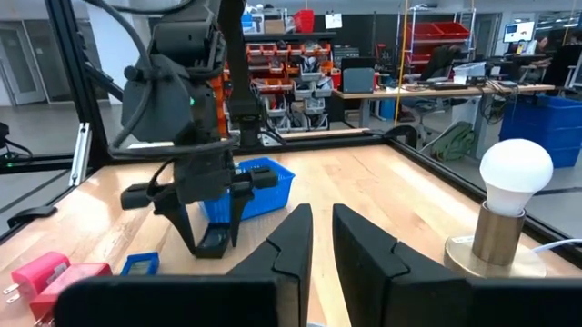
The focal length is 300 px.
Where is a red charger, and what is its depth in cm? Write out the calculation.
Pixel: (37, 273)
Opposite edges: (6, 294), (68, 260)
Size in pixels = sqrt((68 - 6)^2 + (294 - 260)^2) = 71 px
Actual size: about 7.8 cm
Depth = focal length * actual size / size in pixels = 300 * 7.8 / 71 = 33.0 cm
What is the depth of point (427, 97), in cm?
230.5
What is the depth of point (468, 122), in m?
2.743
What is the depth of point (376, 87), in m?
2.347
